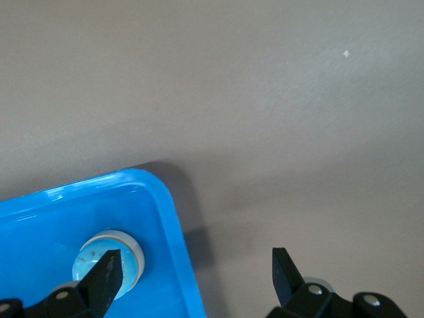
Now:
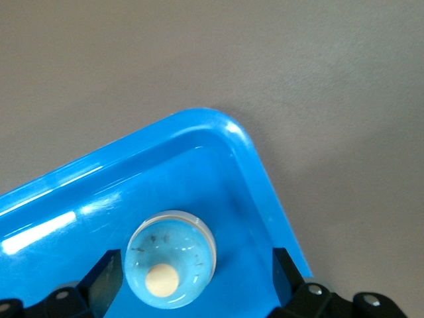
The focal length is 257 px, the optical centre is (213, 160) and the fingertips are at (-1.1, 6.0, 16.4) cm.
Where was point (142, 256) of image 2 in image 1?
[83, 265]
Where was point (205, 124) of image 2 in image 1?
[141, 182]
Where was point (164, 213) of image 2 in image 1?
[107, 233]
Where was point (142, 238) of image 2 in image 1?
[87, 251]
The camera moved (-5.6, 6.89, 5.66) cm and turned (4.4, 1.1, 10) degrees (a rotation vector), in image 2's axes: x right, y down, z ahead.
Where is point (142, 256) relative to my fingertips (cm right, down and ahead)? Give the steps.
Match in image 1: (83, 265)
Lens distortion: small
With the camera's turn undone = (83, 265) rotated by (-4.4, -1.1, -10) degrees = (95, 313)
Disparity in y = 313 - 256 = 57 px
Pixels from centre = 313 - 160 = 153 px
Depth = (focal length * move down - pixels from centre * move ahead) / disparity = (257 * 6.89 - 153 * 5.66) / 57 = (1770.73 - 865.98) / 57 = 904.75 / 57 = 15.9 cm
Right of the camera = (x - centre x) * depth / focal length = (142 - 213) * 15.9 / 257 = -4.4 cm
Down from the camera = (y - centre y) * depth / focal length = (256 - 160) * 15.9 / 257 = 5.9 cm
Offset = (right, down, depth) - fingertips = (-4.4, 5.9, 15.9) - (-1.1, 6.0, 16.4) = (-3.3, -0.1, -0.5) cm
Would the fingertips close on that exact spot? maybe
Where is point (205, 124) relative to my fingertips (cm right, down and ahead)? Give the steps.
Match in image 1: (141, 182)
Lens distortion: small
With the camera's turn undone = (141, 182) rotated by (-4.4, -1.1, -10) degrees = (142, 215)
Disparity in y = 215 - 124 = 91 px
Pixels from centre = 215 - 160 = 55 px
Depth = (focal length * move down - pixels from centre * move ahead) / disparity = (257 * 6.89 - 55 * 5.66) / 91 = (1770.73 - 311.3) / 91 = 1459.43 / 91 = 16.0 cm
Right of the camera = (x - centre x) * depth / focal length = (205 - 213) * 16.0 / 257 = -0.5 cm
Down from the camera = (y - centre y) * depth / focal length = (124 - 160) * 16.0 / 257 = -2.2 cm
Offset = (right, down, depth) - fingertips = (-0.5, -2.2, 16.0) - (-1.1, 6.0, 16.4) = (0.6, -8.2, -0.4) cm
Would the fingertips close on that exact spot? no
